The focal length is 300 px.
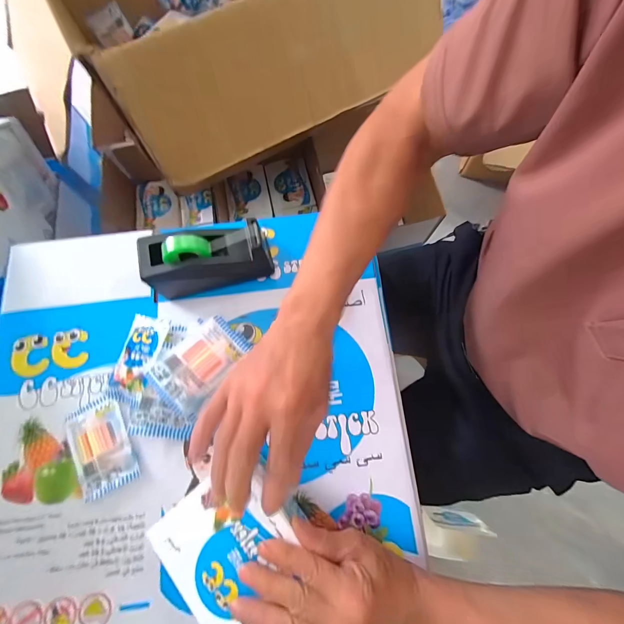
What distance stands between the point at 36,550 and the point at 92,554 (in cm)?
6.3

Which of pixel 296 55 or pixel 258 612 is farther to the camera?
pixel 296 55

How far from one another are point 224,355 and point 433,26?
25.47 inches

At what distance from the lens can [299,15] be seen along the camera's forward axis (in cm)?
43.6

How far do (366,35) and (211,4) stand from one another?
0.37m

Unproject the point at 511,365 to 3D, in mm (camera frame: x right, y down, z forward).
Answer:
(205, 55, 309)

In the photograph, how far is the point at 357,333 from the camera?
501mm

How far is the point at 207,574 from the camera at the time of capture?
0.26 meters

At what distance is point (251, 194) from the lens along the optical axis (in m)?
0.74

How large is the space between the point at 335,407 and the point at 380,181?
0.833ft

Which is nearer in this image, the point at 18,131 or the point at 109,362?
the point at 109,362

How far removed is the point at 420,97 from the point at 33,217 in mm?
680

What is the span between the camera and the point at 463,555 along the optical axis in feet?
2.66

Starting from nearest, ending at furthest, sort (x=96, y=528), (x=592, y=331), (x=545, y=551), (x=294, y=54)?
(x=592, y=331) < (x=96, y=528) < (x=294, y=54) < (x=545, y=551)

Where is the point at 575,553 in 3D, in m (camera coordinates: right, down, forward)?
(0.721, 0.662, 0.823)

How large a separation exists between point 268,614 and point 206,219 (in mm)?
704

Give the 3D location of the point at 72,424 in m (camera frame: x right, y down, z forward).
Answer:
(-0.286, 0.135, 0.360)

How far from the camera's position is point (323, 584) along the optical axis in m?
0.24

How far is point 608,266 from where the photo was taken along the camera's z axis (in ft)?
0.61

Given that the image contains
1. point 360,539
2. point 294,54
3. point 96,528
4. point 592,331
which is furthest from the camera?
point 294,54

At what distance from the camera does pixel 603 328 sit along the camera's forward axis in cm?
20.1

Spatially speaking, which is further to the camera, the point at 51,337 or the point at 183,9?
the point at 183,9

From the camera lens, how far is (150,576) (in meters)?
0.32
